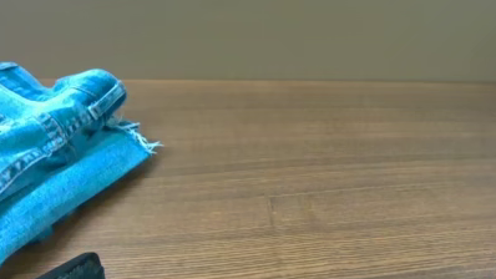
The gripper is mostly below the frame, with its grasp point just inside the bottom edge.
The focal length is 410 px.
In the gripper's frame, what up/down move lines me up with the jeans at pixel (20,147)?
Down by 7.7 cm.
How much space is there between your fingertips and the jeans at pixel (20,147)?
31.2 cm.
